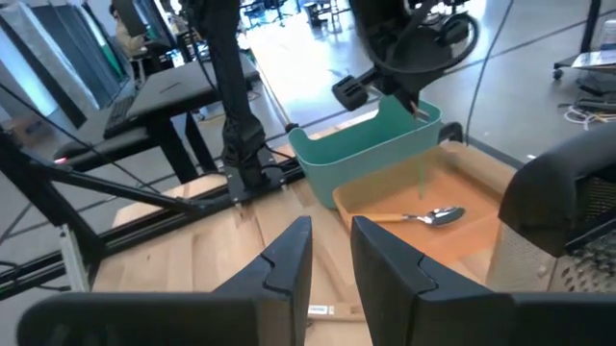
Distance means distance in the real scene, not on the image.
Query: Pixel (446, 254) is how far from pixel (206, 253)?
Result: 41.5 centimetres.
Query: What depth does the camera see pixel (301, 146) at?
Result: 66.0 centimetres.
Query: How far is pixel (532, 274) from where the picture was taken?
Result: 26.2 centimetres.
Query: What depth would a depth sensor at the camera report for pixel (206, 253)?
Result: 58.8 centimetres.
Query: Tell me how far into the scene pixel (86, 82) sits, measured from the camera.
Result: 495.3 centimetres.
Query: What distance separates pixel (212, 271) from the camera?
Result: 54.7 centimetres.
